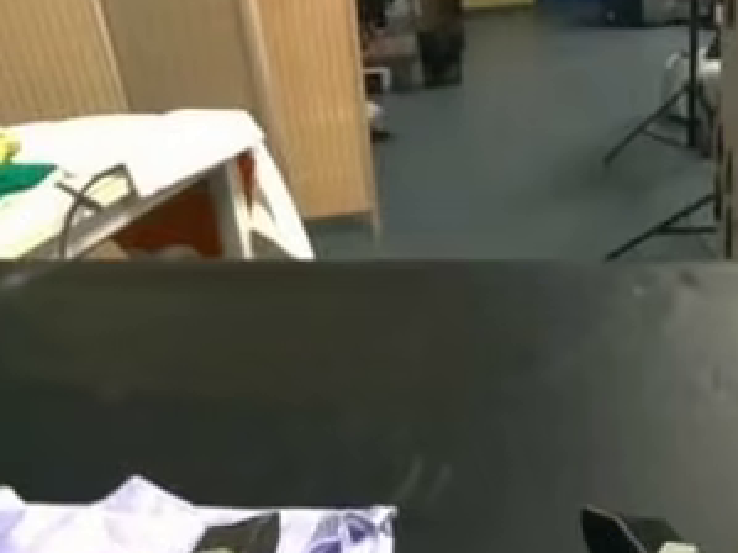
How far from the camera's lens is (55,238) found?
93.2 cm

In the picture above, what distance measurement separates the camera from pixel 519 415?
0.431 m

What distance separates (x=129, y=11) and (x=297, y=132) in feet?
1.938

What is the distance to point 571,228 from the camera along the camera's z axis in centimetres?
269.1

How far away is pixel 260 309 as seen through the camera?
1.984ft

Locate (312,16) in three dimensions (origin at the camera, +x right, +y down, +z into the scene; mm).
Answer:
(-166, -764, 2469)

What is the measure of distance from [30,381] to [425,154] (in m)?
3.226

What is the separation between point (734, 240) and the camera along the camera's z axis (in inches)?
57.91

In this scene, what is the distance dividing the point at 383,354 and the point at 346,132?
2.257 m

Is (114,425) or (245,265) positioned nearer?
(114,425)

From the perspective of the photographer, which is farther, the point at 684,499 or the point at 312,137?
the point at 312,137

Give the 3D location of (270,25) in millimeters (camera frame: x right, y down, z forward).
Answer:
(-274, -694, 2334)

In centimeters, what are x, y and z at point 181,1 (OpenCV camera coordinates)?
(-50.7, -74.0, 227.4)

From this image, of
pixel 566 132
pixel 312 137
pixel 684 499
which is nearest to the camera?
pixel 684 499

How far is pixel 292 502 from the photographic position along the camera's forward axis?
1.309 feet

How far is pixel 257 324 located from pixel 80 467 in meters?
0.168

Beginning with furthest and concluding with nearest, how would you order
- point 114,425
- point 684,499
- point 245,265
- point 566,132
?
point 566,132
point 245,265
point 114,425
point 684,499

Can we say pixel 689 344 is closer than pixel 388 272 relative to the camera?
Yes

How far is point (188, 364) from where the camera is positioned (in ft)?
1.795

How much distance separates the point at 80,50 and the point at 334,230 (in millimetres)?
1029

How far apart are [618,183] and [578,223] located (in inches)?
15.48

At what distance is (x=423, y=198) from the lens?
3.187 meters

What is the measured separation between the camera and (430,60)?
16.289 feet
